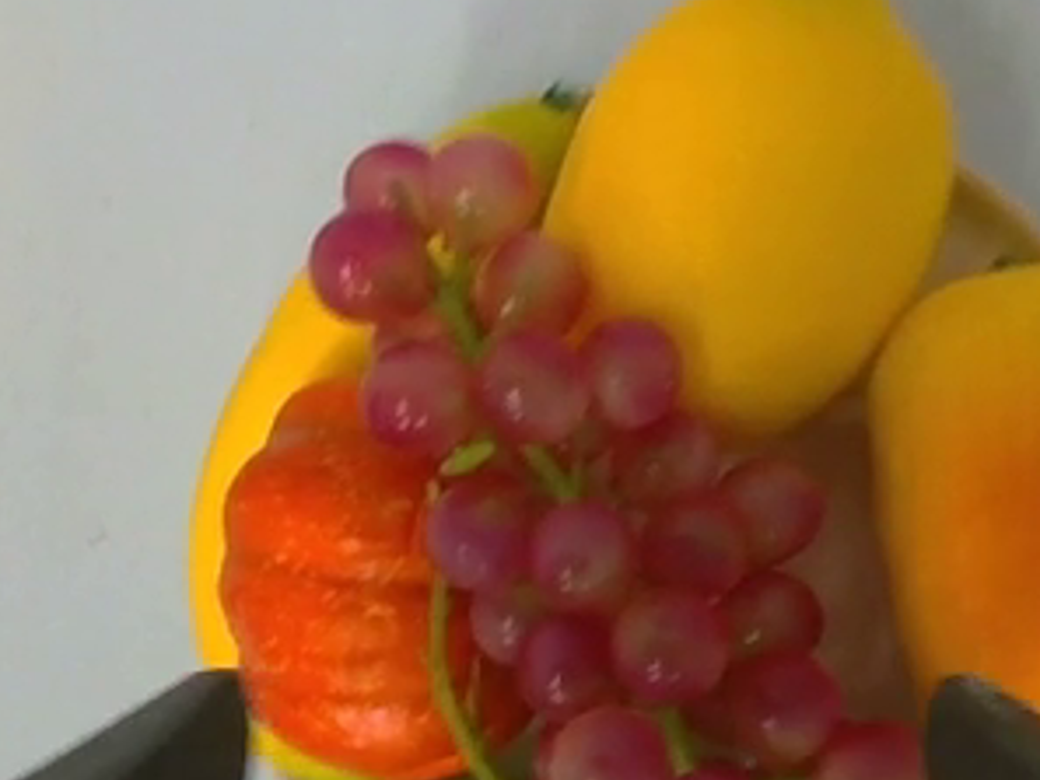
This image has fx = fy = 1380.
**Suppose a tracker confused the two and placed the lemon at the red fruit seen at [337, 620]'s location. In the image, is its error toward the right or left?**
Left

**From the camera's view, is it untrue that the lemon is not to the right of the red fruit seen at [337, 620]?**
Yes

